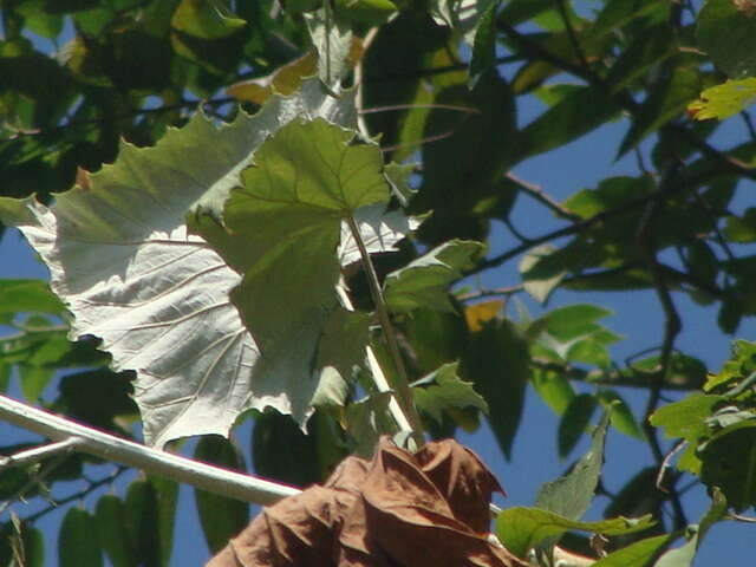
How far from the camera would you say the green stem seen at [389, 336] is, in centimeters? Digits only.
73.9
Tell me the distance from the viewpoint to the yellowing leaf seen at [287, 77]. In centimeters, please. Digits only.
97.4
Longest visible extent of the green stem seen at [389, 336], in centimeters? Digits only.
7.5
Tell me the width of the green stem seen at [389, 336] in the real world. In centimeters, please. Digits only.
0.4
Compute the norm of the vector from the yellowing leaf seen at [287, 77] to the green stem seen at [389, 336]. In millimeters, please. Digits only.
260
